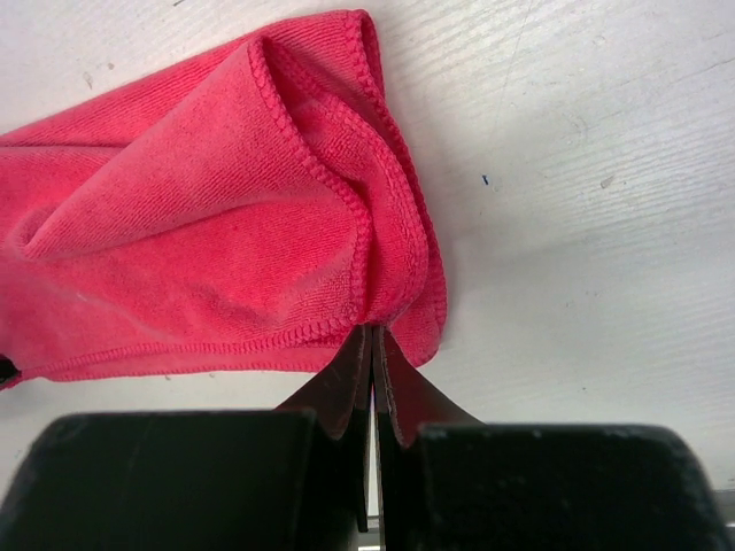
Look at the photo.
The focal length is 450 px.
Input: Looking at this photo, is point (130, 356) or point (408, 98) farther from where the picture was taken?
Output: point (130, 356)
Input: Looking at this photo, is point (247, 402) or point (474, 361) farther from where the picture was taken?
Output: point (247, 402)
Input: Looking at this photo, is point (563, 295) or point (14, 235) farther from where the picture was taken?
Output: point (14, 235)
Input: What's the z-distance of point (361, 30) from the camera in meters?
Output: 0.151
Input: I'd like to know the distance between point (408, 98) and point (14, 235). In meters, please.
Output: 0.197
